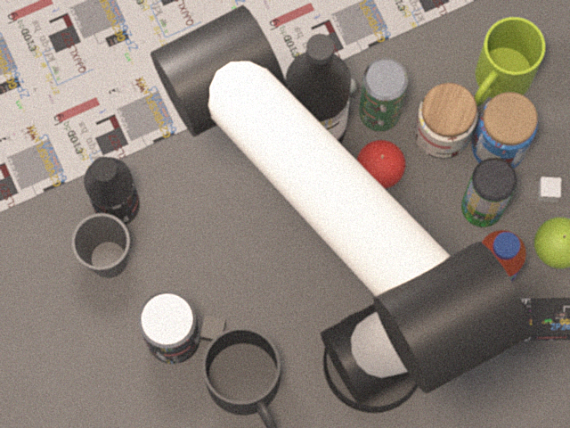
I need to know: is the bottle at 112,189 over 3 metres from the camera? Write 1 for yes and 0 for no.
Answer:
0
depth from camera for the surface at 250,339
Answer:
2.05 metres
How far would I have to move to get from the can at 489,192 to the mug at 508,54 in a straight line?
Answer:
0.25 metres
